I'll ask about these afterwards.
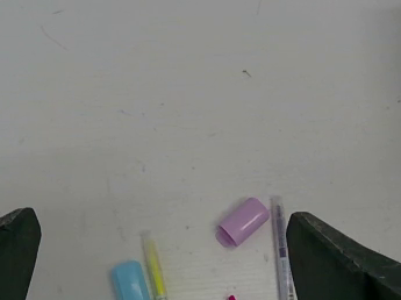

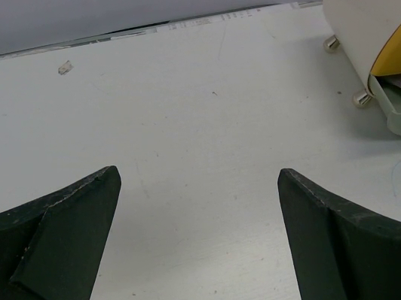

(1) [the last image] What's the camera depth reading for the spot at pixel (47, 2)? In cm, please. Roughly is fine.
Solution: Looks like 51 cm.
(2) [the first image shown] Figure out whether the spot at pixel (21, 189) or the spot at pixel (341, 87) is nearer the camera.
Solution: The closer one is the spot at pixel (21, 189).
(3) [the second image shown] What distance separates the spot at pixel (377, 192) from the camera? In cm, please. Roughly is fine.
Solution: Its depth is about 40 cm.
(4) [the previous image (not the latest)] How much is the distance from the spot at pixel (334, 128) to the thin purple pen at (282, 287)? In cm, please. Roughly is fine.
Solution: It's about 16 cm.
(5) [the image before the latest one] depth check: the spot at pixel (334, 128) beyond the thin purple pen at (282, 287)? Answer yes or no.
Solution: Yes
